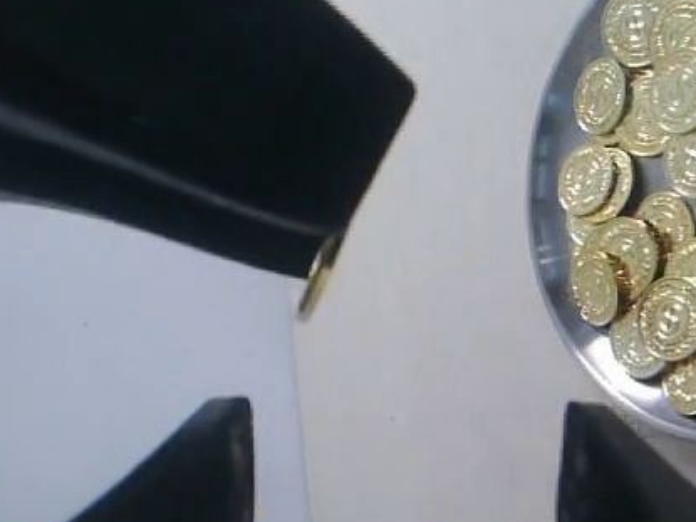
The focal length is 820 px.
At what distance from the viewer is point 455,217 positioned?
484 millimetres

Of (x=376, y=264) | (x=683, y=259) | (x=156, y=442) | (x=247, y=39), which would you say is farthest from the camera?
(x=156, y=442)

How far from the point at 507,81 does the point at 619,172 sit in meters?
0.107

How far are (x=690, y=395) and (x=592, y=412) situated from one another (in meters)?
0.226

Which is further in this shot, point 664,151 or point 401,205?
point 401,205

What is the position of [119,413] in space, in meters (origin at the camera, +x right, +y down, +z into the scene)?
(-0.168, 0.113, 0.630)

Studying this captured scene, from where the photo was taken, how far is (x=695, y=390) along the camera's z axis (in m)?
0.310

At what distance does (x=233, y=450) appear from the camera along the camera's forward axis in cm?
10.7

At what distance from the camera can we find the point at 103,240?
667 millimetres

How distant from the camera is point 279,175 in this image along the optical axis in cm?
10.0

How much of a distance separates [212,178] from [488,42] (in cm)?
38.9

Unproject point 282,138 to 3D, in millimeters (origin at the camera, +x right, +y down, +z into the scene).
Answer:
(-8, -14, 98)

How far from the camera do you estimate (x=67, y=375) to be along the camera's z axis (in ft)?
2.045

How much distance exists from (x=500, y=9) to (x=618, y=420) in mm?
381

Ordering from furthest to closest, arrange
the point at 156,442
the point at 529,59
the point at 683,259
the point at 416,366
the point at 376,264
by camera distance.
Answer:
the point at 156,442 → the point at 376,264 → the point at 416,366 → the point at 529,59 → the point at 683,259

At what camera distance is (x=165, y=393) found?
2.132 ft

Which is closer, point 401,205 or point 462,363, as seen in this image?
point 462,363

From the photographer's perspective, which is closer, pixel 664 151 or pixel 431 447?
pixel 664 151

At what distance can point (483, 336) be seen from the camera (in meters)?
0.456

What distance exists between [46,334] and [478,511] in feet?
1.140

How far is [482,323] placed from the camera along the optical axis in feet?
1.502

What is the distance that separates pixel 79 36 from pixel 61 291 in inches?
23.11

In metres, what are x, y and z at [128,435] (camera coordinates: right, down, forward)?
(-0.161, 0.128, 0.628)
